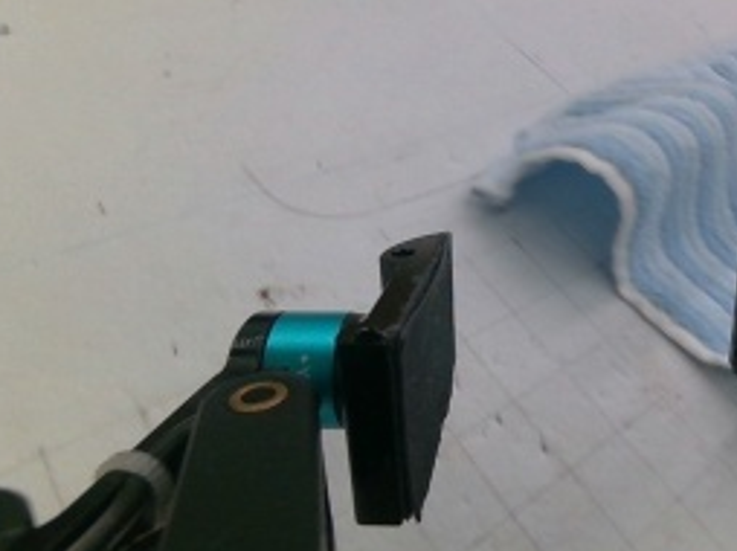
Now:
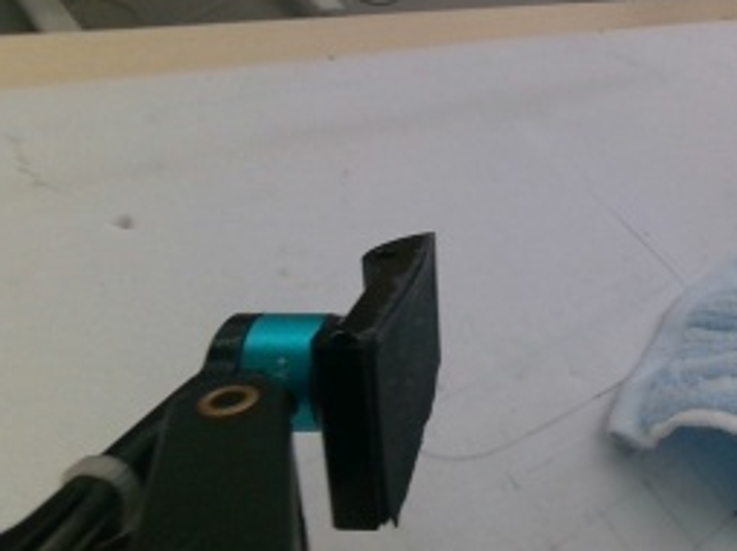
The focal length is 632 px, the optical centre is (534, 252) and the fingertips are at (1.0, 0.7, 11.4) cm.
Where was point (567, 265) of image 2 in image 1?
[456, 79]
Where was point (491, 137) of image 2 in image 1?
out of view
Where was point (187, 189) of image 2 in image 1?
[68, 6]
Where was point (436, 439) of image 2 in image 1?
[314, 204]
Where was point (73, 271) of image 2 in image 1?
out of view
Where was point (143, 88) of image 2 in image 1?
out of view
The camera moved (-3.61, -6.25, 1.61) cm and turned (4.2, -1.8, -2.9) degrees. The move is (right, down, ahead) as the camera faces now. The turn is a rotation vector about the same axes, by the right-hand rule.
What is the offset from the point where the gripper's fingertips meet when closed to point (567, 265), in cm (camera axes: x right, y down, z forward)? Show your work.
Same point in image 1: (456, 79)
Lens distortion: small
Corrected for the turn = (456, 79) rotated by (-4.2, 1.8, 2.9) degrees = (485, 125)
Disparity in y = 125 - 265 = -140 px
Pixels from centre = 125 - 252 = -127 px
Depth = (focal length * move down - pixels from centre * move ahead) / disparity = (632 * (-6.25) - (-127) * 1.61) / (-140) = (-3950 - (-204.47)) / (-140) = -3745.53 / (-140) = 26.8 cm
Right of the camera = (x - centre x) * depth / focal length = (567 - 534) * 26.8 / 632 = 1.4 cm
Down from the camera = (y - centre y) * depth / focal length = (265 - 252) * 26.8 / 632 = 0.6 cm
From the fingertips = (right, down, depth) - fingertips = (1.4, 0.6, 26.8) - (1.0, 0.7, 11.4) = (0.4, -0.1, 15.4) cm
If I closed now, would that point be between the fingertips? no
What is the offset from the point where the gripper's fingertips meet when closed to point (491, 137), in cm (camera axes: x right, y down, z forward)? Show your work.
Same point in image 1: out of view, so can't triangulate
Depth: about 31.8 cm
Right of the camera = (x - centre x) * depth / focal length = (491 - 534) * 31.8 / 632 = -2.2 cm
Down from the camera = (y - centre y) * depth / focal length = (137 - 252) * 31.8 / 632 = -5.8 cm
From the fingertips = (right, down, depth) - fingertips = (-2.2, -5.8, 31.8) - (1.0, 0.7, 11.4) = (-3.2, -6.5, 20.4) cm
If I closed now, would that point be between the fingertips? no
